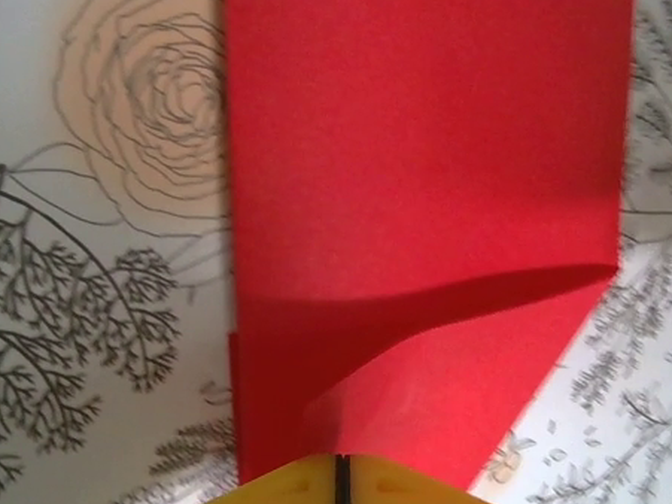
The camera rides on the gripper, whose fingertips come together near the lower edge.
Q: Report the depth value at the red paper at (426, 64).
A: About 0.11 meters from the camera.
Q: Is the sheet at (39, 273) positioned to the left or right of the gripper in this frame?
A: Left!
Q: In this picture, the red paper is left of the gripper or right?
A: Right, that's it.
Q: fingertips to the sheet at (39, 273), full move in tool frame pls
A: It's 0.04 meters left, 0.04 meters up and 0.01 meters forward in the gripper's frame.
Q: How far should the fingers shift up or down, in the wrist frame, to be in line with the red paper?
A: It's 0.06 meters up.
